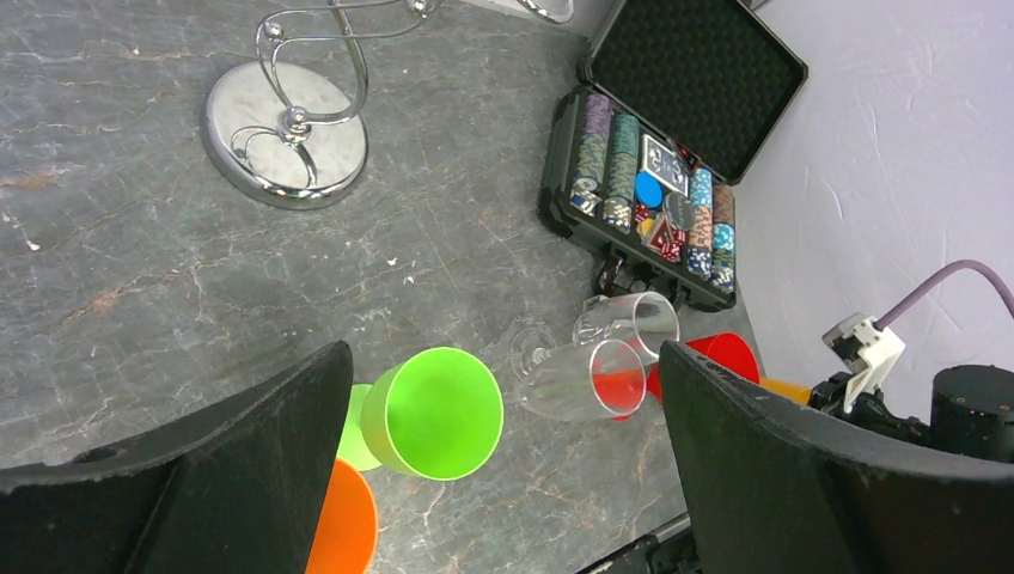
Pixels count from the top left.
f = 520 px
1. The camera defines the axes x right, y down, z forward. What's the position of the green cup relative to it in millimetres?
(-55, 77, 354)
